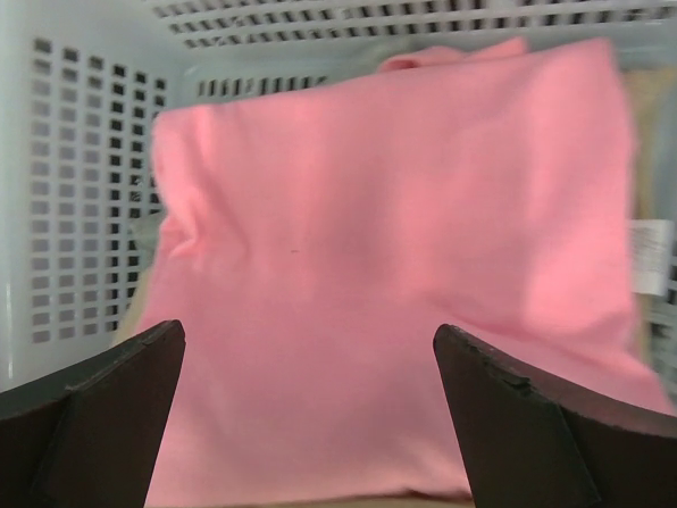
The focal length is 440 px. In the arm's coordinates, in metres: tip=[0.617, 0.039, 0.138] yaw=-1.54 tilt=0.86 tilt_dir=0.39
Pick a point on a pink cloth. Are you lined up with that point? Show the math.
Pink cloth: at (352, 216)
Where the gripper would land, going straight down: (360, 310)
Gap right in the picture ≈ -0.009 m
Gap up in the picture ≈ 0.044 m
Picture right, in the arm's axes = (cos(yaw), sin(yaw)) = (cos(-1.54), sin(-1.54)) = (0.031, -1.000)
Picture up, in the arm's axes = (-sin(yaw), cos(yaw)) = (1.000, 0.031)
Move = gap right × picture right + gap up × picture up = -0.009 × (0.031, -1.000) + 0.044 × (1.000, 0.031) = (0.044, 0.010) m
Target = tip + move = (0.617, 0.039) + (0.044, 0.010) = (0.661, 0.049) m
Length of the move = √(0.044² + 0.010²) = 0.045 m
Lined up (within 0.02 m)? 0.045 ≥ 0.02, so no
